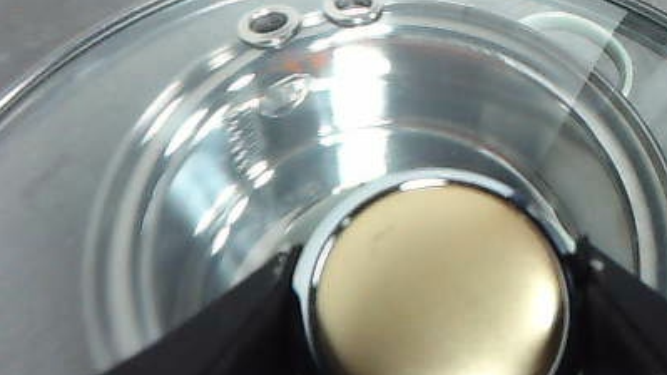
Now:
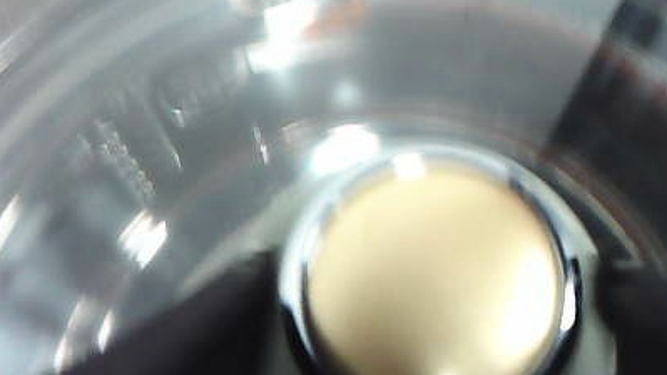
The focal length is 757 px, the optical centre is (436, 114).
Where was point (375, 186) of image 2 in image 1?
moved
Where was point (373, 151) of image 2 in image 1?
[382, 117]
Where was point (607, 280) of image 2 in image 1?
on the gripper
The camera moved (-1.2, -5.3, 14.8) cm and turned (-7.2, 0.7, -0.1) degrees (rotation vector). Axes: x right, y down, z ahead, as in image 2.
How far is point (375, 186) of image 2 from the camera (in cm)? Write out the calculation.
Match in image 1: it moved, so can't triangulate
Depth ≈ 12.4 cm
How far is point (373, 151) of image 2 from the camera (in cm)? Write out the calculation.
Match in image 1: (382, 117)
Lens distortion: small
With the camera's turn undone = (382, 117) rotated by (7.2, -0.7, 0.1) degrees = (372, 21)
Disparity in y = 21 - 151 = -130 px
Pixels from centre = 21 - 114 = -93 px
Depth = (focal length × move down - pixels from centre × move ahead) / disparity = (757 × (-5.3) - (-93) × 14.8) / (-130) = (-4012.1 - (-1376.4)) / (-130) = -2635.7 / (-130) = 20.3 cm
